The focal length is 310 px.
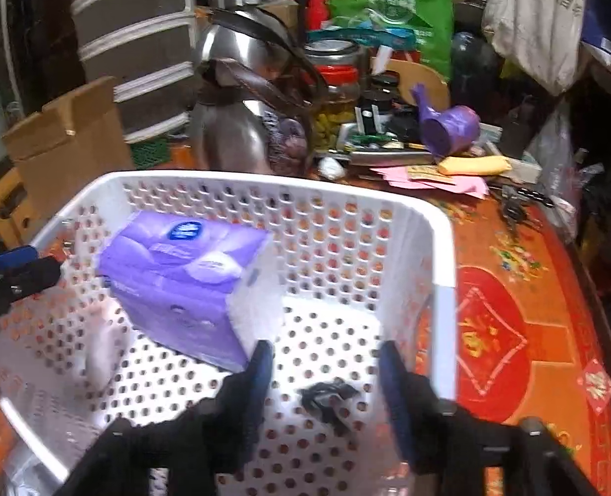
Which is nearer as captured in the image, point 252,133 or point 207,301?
point 207,301

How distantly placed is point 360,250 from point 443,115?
1.073 ft

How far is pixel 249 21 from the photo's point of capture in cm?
24.2

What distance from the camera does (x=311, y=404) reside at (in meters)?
0.199

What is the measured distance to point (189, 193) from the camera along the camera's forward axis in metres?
0.234

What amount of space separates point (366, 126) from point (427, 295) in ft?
1.165

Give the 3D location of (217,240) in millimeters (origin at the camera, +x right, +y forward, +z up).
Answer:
(-55, 184, 5)

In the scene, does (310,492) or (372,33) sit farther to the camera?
(372,33)

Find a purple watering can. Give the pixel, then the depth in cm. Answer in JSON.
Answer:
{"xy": [448, 125], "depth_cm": 38.7}

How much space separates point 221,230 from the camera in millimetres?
191

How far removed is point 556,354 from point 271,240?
289 millimetres

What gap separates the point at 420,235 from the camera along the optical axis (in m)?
0.175

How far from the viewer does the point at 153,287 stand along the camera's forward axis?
0.168 meters

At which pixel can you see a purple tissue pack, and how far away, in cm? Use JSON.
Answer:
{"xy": [180, 286], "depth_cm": 16.3}

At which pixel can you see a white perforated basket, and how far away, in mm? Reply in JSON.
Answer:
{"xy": [443, 276], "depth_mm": 134}

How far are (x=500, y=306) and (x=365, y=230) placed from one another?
180 millimetres

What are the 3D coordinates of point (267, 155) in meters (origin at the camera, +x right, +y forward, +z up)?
(-0.042, 0.320, 0.101)

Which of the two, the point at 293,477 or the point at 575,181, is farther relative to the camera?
the point at 575,181

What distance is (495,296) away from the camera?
0.880 feet

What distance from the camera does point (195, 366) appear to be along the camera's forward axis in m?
0.226
